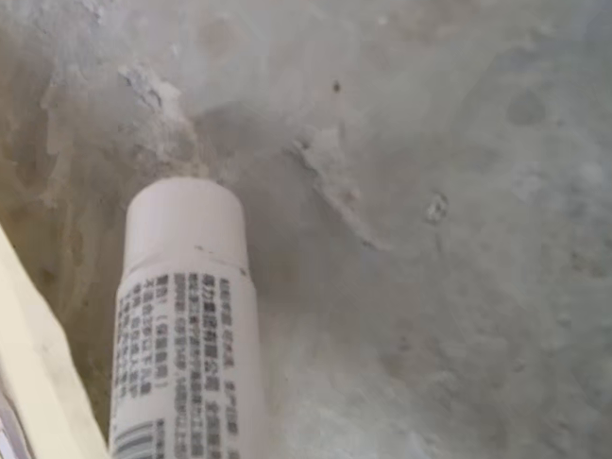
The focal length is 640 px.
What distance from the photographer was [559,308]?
0.368 ft

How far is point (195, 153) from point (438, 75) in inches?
2.00

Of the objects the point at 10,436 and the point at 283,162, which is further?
the point at 10,436

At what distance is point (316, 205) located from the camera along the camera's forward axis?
12.6cm

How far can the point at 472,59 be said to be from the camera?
0.114 m

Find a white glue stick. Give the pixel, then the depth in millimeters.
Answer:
[186, 383], 91 millimeters

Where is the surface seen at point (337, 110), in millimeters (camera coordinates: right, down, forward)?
(4, -21, 123)

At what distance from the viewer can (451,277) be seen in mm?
118

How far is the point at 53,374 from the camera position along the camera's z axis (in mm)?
150

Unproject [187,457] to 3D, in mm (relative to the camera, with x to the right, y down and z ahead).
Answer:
(-17, 29, 84)

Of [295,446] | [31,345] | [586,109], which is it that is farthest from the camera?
[31,345]

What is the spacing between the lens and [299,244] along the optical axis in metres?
0.127

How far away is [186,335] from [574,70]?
0.072 m

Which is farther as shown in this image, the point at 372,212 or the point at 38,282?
the point at 38,282

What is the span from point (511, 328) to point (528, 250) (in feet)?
0.041

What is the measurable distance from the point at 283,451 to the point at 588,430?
0.054 metres

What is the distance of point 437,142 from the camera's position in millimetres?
117

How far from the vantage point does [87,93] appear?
14.4cm
